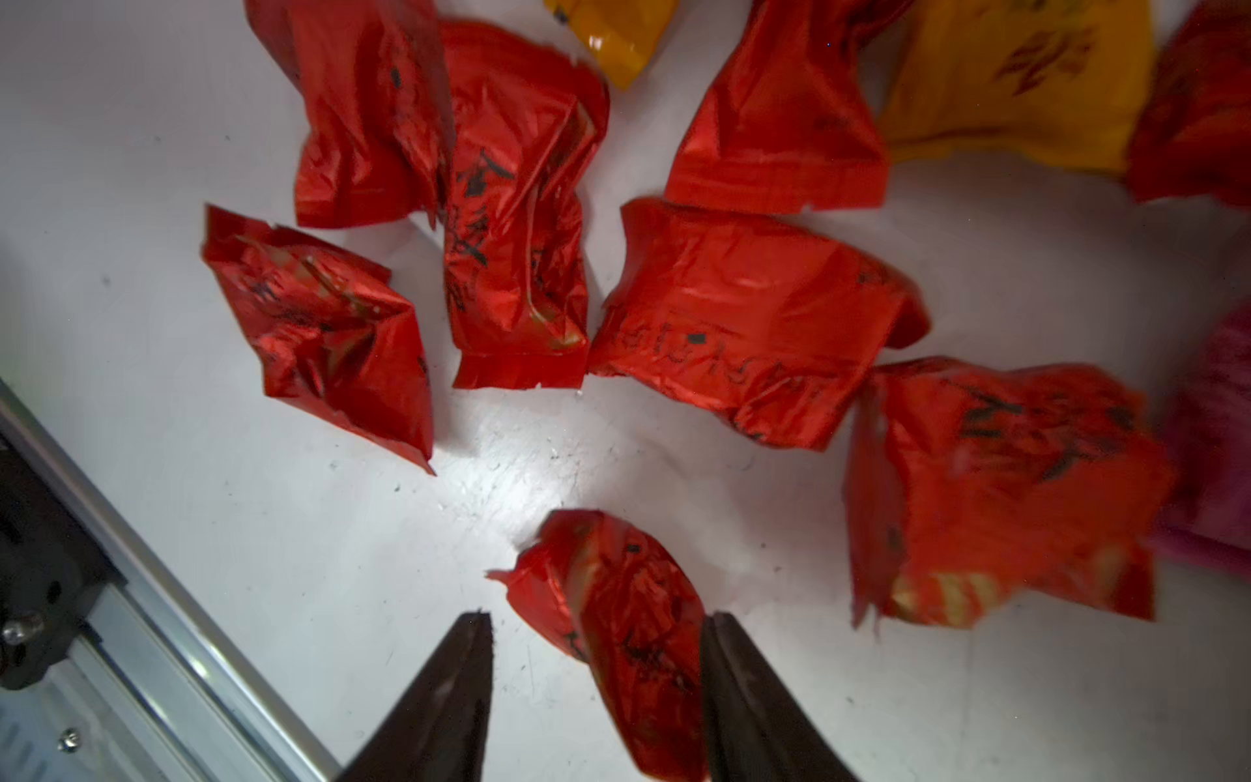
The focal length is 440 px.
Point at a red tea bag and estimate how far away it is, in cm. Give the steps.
Position in the image: (528, 101)
Edge pixels: (448, 205), (580, 204)
Size in pixels = √((580 - 448)² + (205 - 204)²) = 132 px
Physical size ≈ 4.0 cm
Distance = focal length × physical size / size in pixels = 440 × 4.0 / 132 = 13.3 cm
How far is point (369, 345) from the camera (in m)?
0.130
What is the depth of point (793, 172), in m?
0.112
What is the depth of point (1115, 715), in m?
0.123
